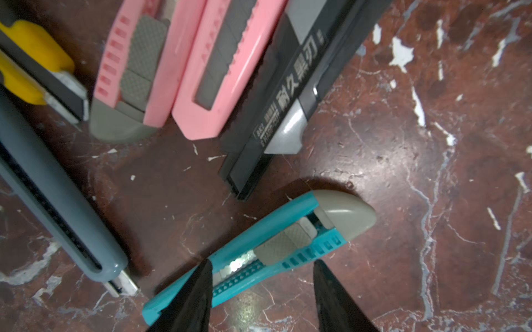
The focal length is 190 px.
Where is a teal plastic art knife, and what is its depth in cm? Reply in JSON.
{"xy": [320, 220], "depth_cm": 9.2}
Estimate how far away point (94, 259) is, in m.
0.11
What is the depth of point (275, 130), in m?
0.08
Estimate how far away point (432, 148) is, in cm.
9.3
